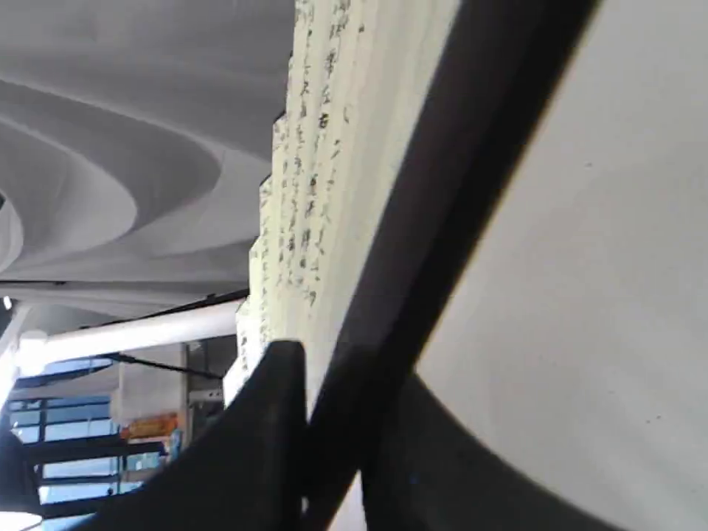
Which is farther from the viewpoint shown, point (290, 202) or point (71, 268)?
point (71, 268)

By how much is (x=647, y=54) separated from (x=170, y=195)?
1988mm

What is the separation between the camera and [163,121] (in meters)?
1.834

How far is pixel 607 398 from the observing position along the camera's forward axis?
1.155ft

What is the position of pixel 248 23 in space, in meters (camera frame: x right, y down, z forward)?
(-0.256, -0.591, 1.596)

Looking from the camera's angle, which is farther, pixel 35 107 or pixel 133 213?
pixel 133 213

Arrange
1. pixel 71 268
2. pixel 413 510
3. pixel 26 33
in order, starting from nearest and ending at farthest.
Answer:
pixel 413 510
pixel 26 33
pixel 71 268

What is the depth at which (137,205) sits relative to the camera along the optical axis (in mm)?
2161

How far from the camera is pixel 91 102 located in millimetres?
1711

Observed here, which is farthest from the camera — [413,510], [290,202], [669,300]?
[669,300]

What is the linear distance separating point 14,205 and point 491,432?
1.940 metres

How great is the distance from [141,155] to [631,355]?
71.77 inches

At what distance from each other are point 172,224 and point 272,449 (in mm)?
2328

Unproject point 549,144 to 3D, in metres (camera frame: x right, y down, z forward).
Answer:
(0.113, -0.070, 0.388)

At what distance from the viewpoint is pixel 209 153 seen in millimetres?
2006

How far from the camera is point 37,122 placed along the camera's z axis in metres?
1.733

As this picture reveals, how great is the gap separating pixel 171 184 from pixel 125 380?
3.589 feet

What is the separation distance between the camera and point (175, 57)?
1642mm

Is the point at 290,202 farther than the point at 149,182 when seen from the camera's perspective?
No

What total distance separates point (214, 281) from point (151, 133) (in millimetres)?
961

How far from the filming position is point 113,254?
7.861 feet

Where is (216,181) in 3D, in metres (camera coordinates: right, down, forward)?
(-0.447, -0.272, 2.144)

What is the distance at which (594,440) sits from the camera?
364 mm
